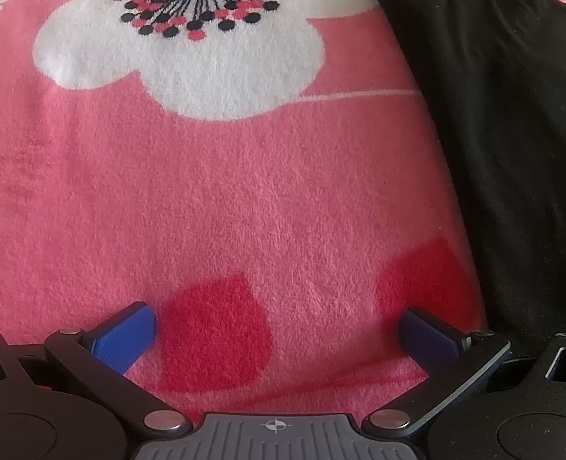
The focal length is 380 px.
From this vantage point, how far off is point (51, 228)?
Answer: around 5.9 in
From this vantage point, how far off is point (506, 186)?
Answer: around 5.8 in
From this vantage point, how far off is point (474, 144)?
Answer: around 6.1 in
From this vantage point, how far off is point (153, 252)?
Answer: around 5.9 in
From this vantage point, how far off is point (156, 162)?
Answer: around 6.5 in
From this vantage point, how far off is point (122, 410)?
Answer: around 2.5 in
